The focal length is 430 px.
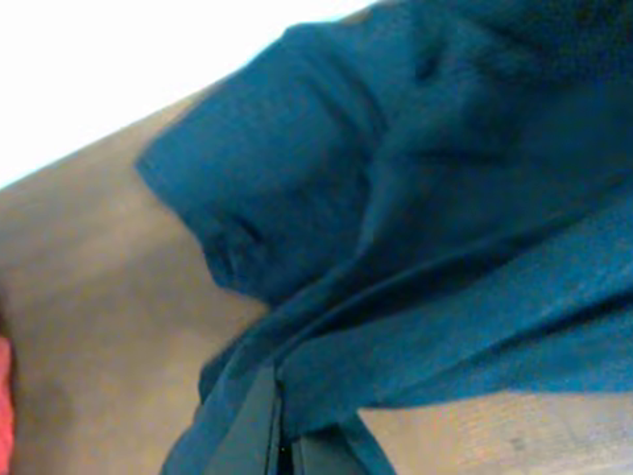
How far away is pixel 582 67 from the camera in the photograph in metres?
0.303

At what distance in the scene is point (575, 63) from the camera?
306 mm

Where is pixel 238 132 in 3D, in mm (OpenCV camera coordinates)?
(-61, -81, 330)

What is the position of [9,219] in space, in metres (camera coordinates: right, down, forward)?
(-0.312, -0.018, 0.414)

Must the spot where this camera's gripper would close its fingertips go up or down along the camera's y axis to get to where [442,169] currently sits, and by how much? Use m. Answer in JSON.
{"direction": "up", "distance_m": 0.080}

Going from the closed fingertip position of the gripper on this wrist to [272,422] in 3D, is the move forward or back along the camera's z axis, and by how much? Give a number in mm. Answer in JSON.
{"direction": "back", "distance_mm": 27}

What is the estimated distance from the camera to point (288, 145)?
1.074 ft

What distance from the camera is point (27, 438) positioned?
0.324 m

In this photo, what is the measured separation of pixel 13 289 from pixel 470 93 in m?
0.425

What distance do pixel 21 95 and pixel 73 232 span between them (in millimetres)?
127

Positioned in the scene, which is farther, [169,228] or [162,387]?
[169,228]

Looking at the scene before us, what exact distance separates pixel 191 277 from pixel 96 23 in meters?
0.216

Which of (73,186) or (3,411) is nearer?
(3,411)

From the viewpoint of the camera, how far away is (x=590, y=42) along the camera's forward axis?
307 mm

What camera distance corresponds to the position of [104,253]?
369 mm

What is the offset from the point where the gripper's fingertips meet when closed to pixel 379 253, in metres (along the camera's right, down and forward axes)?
(0.047, -0.023, 0.186)

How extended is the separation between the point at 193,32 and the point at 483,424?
36.9cm

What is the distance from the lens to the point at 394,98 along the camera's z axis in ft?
1.052

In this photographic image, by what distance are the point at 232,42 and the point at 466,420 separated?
35.5cm

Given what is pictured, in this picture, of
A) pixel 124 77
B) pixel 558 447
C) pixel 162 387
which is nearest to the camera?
pixel 558 447

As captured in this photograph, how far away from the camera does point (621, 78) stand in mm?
292

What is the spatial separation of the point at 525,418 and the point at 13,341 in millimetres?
404

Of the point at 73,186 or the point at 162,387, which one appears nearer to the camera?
the point at 162,387

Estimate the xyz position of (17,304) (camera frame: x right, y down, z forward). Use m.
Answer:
(-0.274, 0.061, 0.373)

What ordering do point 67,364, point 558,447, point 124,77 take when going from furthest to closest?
point 124,77 > point 67,364 > point 558,447

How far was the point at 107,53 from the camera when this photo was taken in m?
0.352

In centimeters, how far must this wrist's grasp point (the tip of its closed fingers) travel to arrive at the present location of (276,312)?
18.7
